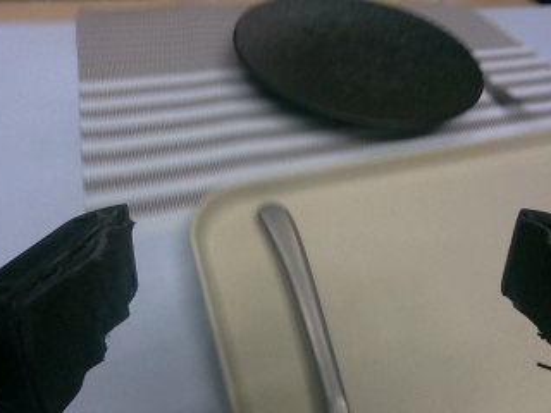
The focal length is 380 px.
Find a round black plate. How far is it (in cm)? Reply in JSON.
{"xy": [348, 55], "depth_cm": 33.0}
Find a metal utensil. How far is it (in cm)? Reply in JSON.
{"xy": [274, 217], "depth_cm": 20.7}
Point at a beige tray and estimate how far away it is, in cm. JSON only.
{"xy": [403, 219], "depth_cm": 22.2}
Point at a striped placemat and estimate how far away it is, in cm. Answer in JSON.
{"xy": [186, 133], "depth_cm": 25.3}
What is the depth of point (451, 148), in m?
0.254
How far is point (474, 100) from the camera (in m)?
0.279
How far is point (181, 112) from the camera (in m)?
0.266
